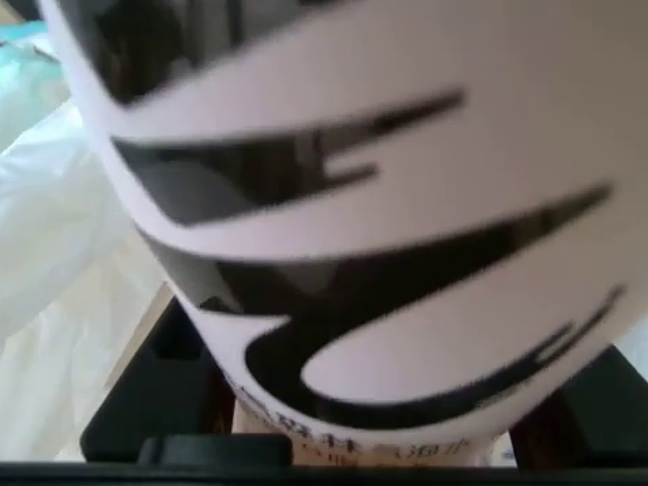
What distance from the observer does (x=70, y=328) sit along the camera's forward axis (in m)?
0.17

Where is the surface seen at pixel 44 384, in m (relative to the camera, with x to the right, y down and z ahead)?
(-0.101, 0.051, 0.161)

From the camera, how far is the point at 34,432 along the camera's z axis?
0.517 feet

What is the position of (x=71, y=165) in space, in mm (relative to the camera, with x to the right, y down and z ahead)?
(-88, -27, 154)

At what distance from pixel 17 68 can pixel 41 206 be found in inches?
6.53

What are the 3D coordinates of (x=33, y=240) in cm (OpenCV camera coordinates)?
(-9.6, -0.1, 14.6)

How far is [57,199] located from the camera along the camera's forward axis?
5.94 inches

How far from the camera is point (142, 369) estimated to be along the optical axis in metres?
0.08

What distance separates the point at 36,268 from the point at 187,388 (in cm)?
10.7

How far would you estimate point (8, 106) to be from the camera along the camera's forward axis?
24.5 centimetres

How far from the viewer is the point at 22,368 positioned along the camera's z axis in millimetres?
152

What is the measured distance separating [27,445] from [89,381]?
0.098ft

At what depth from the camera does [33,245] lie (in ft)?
0.48

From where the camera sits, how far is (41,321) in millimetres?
157

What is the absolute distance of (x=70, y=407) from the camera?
172 millimetres
